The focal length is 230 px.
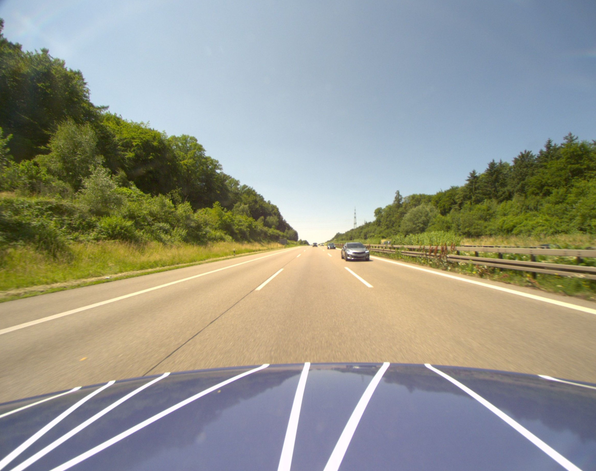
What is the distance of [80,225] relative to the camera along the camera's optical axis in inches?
677

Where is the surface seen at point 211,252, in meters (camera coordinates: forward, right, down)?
(28.80, -10.38, 2.18)

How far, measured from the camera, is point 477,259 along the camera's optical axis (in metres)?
9.92

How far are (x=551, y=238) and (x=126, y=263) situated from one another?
47.9m

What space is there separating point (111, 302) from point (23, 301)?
3.12 m

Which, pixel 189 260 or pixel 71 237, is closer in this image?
pixel 71 237

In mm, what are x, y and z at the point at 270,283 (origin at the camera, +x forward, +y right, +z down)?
(9664, -1107, 2000)

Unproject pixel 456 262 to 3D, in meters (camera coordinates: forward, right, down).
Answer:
(10.65, 7.49, 1.29)

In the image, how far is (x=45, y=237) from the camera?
43.4 ft

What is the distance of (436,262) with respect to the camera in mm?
11790

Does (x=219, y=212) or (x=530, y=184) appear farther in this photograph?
(x=530, y=184)

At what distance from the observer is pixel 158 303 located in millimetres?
6895

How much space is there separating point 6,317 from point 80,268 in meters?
8.41

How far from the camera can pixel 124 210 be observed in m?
22.9

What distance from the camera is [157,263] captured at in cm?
1788

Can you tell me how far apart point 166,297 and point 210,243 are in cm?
2629

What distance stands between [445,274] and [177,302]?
1101 centimetres

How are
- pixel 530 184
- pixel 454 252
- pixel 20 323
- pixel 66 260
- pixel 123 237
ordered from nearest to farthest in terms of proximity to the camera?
pixel 20 323 < pixel 454 252 < pixel 66 260 < pixel 123 237 < pixel 530 184

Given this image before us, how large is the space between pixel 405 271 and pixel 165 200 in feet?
89.5

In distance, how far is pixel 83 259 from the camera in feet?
46.0

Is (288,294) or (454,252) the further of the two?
(454,252)

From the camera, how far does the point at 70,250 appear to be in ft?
45.9

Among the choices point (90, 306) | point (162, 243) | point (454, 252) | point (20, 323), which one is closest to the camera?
point (20, 323)
